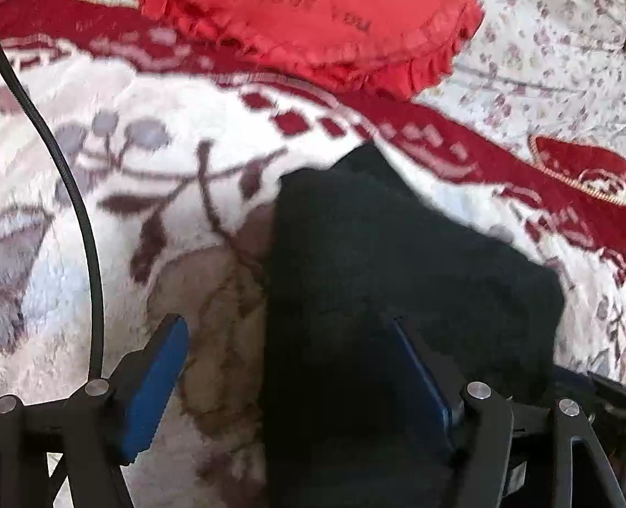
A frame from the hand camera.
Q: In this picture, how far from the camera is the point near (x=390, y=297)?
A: Roughly 5.9 in.
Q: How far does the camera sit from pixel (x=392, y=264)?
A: Roughly 6.1 in.
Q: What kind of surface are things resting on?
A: A soft blanket with a floral pattern
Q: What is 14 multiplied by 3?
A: 14 multiplied by 3 is 42.
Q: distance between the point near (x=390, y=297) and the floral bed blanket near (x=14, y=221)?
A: Roughly 7.6 in.
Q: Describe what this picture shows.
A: Two black grippers with blue pads reach toward a dark folded cloth on a red and white floral blanket, with a red ruffled item behind it.
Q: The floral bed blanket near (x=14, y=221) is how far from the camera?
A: Roughly 4.9 in.
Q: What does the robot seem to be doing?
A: Handling or folding a dark cloth
